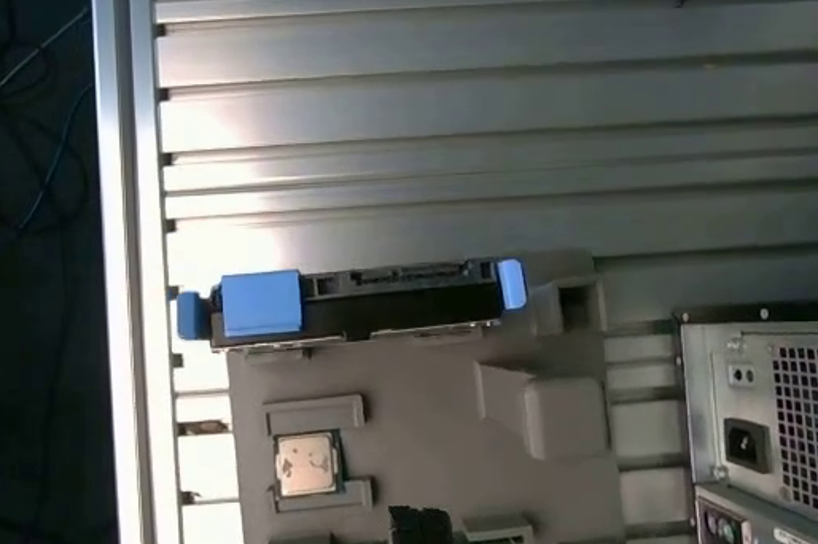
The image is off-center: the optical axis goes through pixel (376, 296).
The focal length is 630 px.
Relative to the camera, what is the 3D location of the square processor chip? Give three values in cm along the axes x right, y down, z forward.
(-3.7, 9.2, 34.8)

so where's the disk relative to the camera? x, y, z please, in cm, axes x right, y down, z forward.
(-0.8, 0.2, 21.5)

